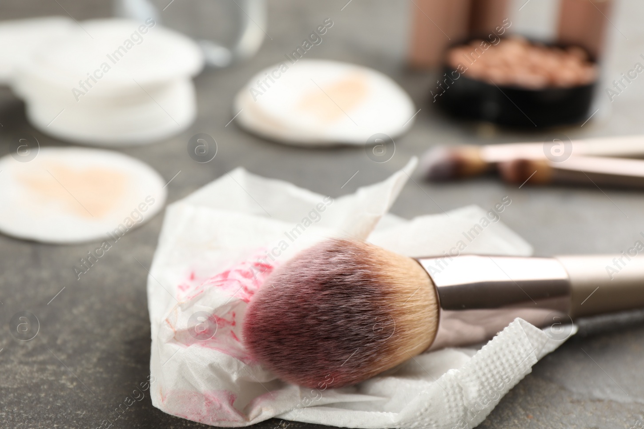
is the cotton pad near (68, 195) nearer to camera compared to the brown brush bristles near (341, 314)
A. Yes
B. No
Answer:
B. No
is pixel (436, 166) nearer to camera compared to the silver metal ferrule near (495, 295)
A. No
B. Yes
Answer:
A. No
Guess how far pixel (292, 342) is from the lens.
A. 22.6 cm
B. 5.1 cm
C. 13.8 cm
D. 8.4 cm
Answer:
A. 22.6 cm
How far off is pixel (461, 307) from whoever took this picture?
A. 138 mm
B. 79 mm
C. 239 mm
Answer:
C. 239 mm
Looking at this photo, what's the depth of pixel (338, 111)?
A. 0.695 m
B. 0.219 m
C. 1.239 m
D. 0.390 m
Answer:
D. 0.390 m
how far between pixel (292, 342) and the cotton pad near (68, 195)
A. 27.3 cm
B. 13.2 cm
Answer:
B. 13.2 cm
